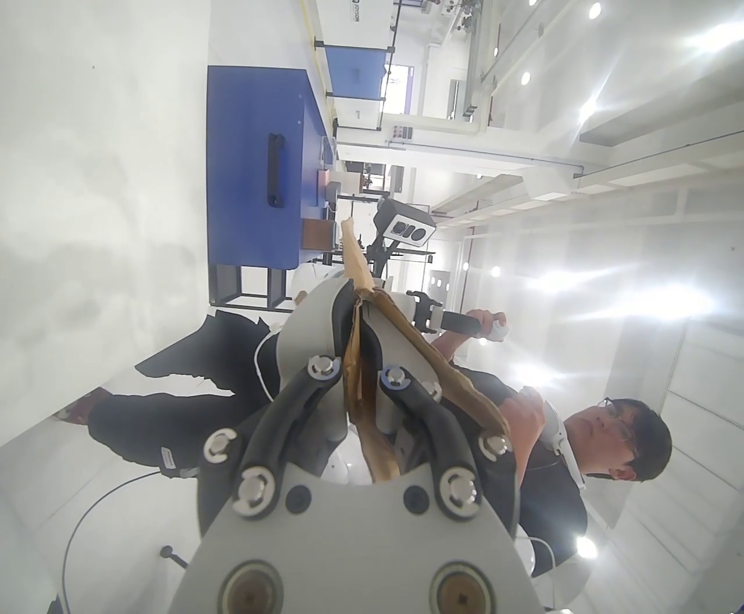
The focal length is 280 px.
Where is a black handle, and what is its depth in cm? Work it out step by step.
Location: (275, 139)
Endpoints: (274, 207), (276, 134)
Size in pixels = √((276 − 274)² + (207 − 134)²) = 73 px
True size ≈ 14.1 cm
Depth = focal length × true size / size in pixels = 280 × 14.1 / 73 = 54.1 cm
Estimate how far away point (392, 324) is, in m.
0.121
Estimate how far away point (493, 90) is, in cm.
506.9
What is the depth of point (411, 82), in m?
5.621
